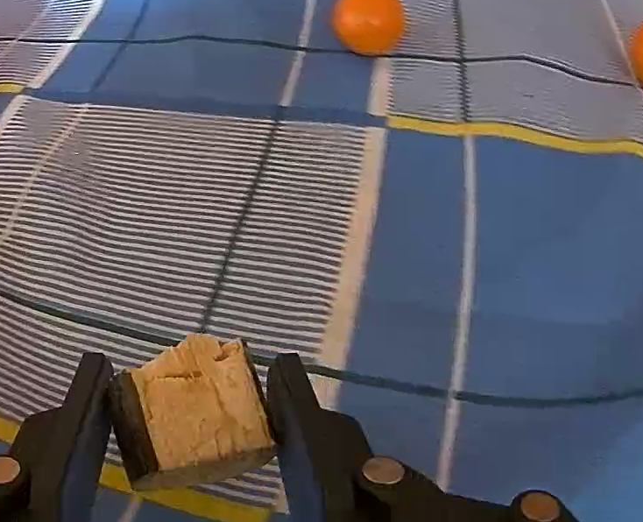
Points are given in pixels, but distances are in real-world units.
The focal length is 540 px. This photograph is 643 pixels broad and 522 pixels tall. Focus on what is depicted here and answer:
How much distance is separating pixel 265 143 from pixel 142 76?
0.079m

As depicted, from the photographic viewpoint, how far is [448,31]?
24.4 centimetres

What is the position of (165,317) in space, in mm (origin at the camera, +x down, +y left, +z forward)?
(18, 49, 166)

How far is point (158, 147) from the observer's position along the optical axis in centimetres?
21.0

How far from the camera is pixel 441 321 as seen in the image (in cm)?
16.3

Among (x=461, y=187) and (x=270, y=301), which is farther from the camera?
(x=461, y=187)

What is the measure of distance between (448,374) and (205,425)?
8.2 centimetres

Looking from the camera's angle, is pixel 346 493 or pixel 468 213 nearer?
pixel 346 493

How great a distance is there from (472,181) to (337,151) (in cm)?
5.3

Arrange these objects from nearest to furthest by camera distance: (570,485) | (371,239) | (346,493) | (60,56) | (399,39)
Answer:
(346,493) < (570,485) < (371,239) < (399,39) < (60,56)

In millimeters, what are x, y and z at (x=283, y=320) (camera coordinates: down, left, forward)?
(18, 11, 165)

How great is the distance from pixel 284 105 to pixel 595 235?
13.6 cm

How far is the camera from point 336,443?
0.092 metres

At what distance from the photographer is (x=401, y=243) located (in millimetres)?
180

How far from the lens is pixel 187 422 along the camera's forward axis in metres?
0.095

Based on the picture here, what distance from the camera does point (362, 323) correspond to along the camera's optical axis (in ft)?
0.536

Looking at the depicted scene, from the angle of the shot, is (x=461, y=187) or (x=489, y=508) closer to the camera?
(x=489, y=508)

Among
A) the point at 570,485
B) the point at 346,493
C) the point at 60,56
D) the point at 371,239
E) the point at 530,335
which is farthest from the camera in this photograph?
the point at 60,56

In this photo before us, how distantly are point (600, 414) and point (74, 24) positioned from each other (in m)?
0.317

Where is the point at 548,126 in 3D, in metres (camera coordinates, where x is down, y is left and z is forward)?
(-0.053, -0.097, 0.207)

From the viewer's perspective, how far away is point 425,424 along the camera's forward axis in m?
0.144

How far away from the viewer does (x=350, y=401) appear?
0.149 metres

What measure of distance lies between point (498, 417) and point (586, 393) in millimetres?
30
